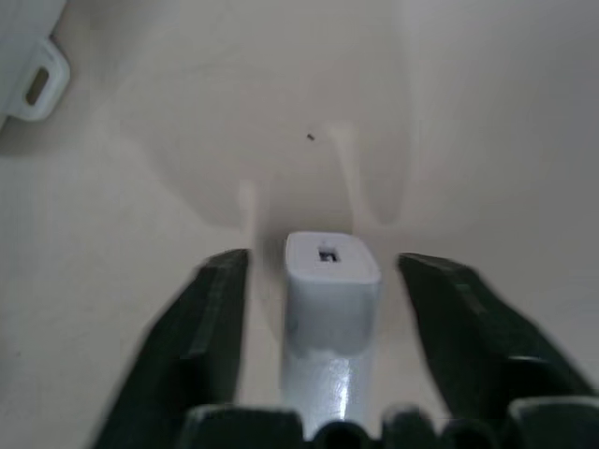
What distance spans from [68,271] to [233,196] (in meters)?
0.062

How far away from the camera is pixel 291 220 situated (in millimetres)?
120

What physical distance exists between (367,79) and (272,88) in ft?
0.091

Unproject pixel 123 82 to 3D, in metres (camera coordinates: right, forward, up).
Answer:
(-0.049, 0.104, 0.040)

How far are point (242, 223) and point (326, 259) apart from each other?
0.032 m

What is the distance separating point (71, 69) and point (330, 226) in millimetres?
88

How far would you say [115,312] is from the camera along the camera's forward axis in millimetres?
128

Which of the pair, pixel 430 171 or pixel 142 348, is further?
pixel 430 171

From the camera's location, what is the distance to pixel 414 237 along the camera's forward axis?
12.3 cm

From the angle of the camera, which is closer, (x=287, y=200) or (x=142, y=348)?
(x=142, y=348)

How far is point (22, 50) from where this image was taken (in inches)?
3.58

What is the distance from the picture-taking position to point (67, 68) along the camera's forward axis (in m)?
0.100

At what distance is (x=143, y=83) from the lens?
0.343 feet

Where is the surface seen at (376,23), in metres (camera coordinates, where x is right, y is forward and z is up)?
(0.023, 0.102, 0.056)

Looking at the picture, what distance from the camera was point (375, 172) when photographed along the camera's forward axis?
0.116 metres

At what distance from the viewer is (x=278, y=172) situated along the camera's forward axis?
0.376 feet

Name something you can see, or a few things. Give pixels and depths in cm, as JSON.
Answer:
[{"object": "small white cube-shaped plastic charger", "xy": [328, 282], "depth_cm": 9.2}]
